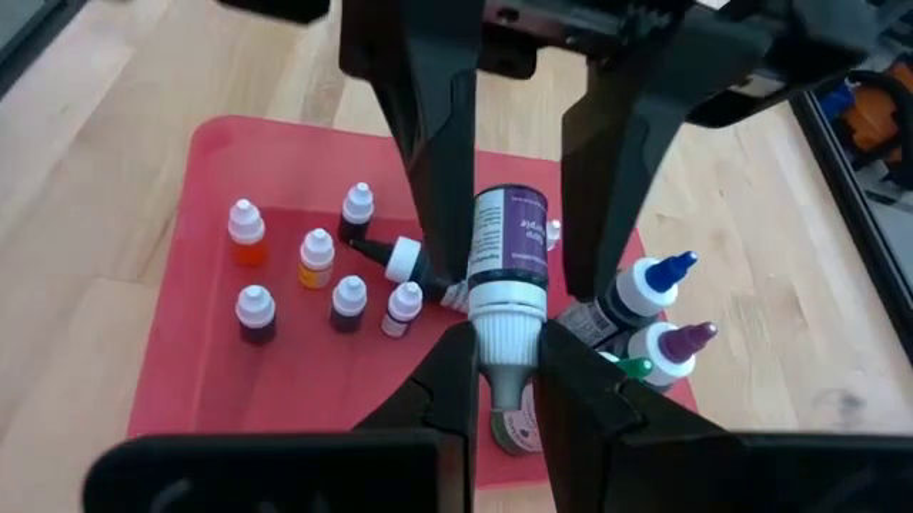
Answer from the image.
### How far is the red tray from where the picture was taken? A rough figure will do.
The estimated depth of the red tray from the camera is 0.24 m.

### Wider than 0.029 m? I mean the white cap at pixel (254, 308). Reply YES or NO.
NO

### Distance of the white cap at pixel (254, 308) from the lens? A rough figure will do.
Seen from the camera, the white cap at pixel (254, 308) lies at a depth of 0.22 m.

